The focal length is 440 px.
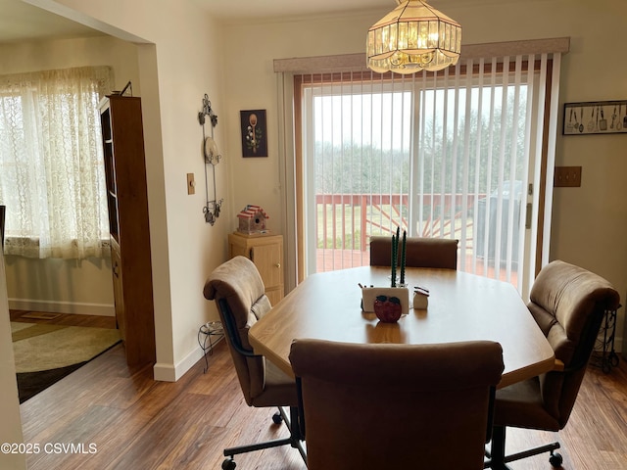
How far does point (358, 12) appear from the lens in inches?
125

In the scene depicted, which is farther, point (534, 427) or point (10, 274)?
point (10, 274)

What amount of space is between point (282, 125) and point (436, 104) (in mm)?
1158

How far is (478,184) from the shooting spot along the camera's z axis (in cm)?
314

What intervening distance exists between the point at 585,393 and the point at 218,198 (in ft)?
9.07

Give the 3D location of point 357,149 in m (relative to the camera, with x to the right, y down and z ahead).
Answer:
(0.33, -0.65, 3.34)

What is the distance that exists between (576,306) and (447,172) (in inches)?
71.7

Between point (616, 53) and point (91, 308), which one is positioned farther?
point (91, 308)

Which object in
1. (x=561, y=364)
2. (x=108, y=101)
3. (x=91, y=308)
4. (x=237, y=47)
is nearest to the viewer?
(x=561, y=364)

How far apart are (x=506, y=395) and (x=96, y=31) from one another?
3.73m

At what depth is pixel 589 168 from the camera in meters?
3.01

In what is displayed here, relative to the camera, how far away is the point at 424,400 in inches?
41.2

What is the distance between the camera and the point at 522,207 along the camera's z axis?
122 inches

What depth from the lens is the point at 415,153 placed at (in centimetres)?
323

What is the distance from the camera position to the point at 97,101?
3611mm

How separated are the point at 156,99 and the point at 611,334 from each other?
3.32m

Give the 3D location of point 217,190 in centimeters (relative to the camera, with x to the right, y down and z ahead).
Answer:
(-74, -35, 341)

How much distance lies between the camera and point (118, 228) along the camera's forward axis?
2.96 metres

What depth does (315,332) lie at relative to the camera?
153 centimetres

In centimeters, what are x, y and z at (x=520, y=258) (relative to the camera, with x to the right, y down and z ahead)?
(149, 17, 316)

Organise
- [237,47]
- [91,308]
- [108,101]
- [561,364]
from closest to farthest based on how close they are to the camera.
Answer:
[561,364], [108,101], [237,47], [91,308]

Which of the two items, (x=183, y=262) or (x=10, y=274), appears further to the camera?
(x=10, y=274)

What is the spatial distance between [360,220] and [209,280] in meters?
1.91
